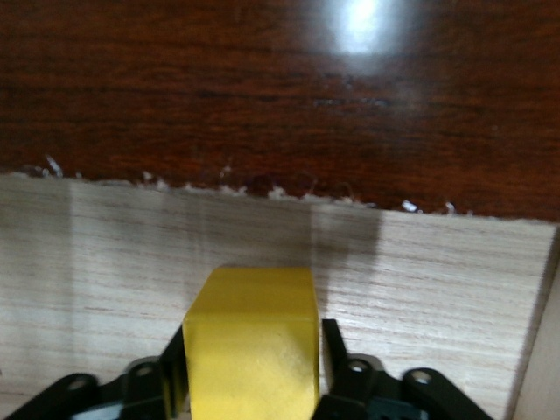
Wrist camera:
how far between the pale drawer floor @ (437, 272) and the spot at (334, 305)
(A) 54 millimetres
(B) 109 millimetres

(A) 54 millimetres

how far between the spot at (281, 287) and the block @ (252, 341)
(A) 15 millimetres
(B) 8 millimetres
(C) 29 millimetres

(C) 29 millimetres

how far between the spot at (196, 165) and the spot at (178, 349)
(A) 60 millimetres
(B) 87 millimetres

(B) 87 millimetres

